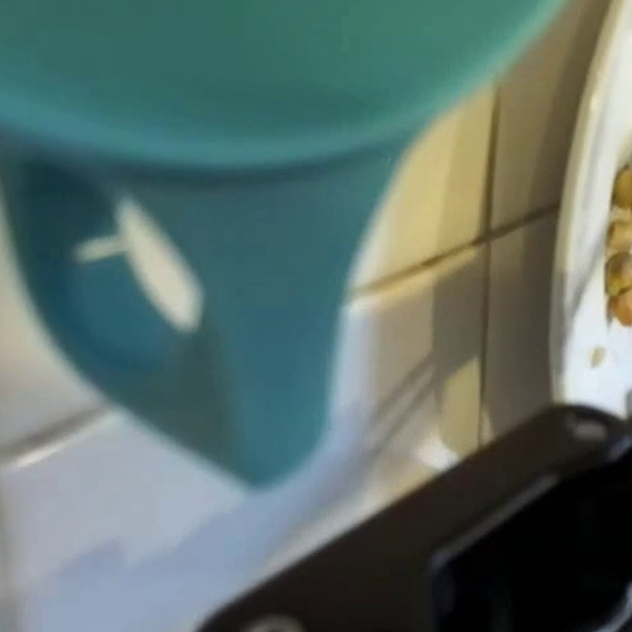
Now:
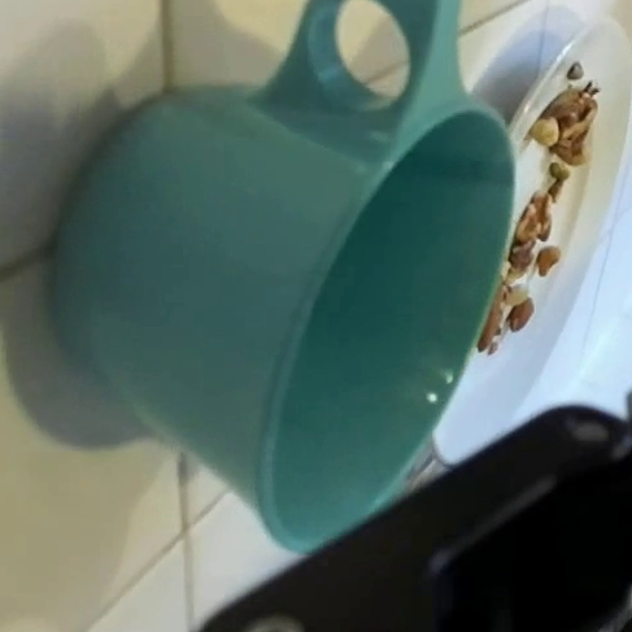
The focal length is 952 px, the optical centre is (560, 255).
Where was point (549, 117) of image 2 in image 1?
out of view
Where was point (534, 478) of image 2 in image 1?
on the gripper
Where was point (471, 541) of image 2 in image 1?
on the gripper
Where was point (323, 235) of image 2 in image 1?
out of view
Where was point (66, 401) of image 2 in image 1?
out of view
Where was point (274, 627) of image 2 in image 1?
on the gripper
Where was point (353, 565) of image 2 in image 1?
on the gripper
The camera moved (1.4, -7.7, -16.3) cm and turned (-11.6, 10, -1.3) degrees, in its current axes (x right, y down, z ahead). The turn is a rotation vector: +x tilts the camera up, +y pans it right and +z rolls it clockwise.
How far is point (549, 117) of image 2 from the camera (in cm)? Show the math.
Same point in image 1: out of view, so can't triangulate
Depth by eye ≈ 40.4 cm
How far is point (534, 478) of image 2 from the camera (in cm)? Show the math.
Same point in image 1: it moves with the camera, so can't triangulate
Depth by eye ≈ 11.0 cm
